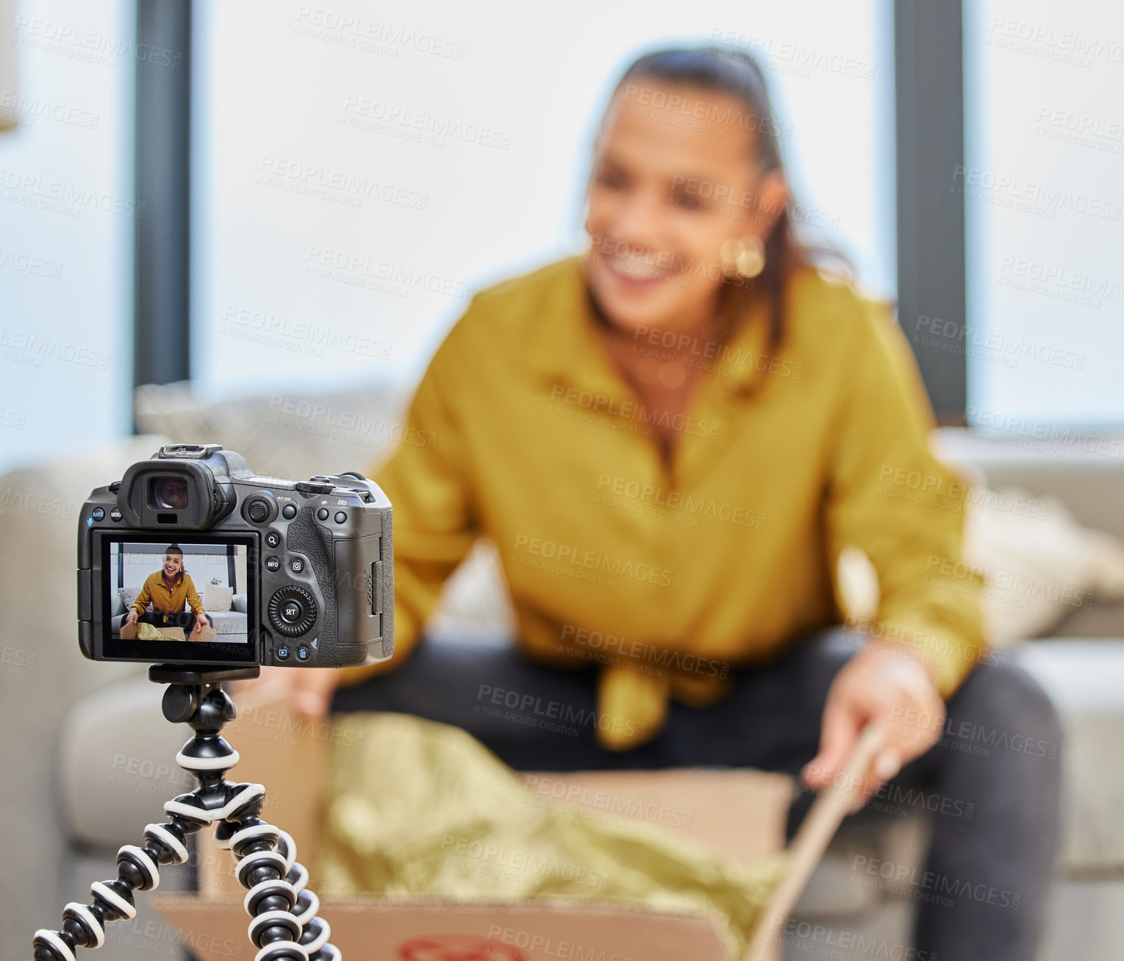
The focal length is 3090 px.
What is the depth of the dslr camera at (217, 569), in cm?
134.9
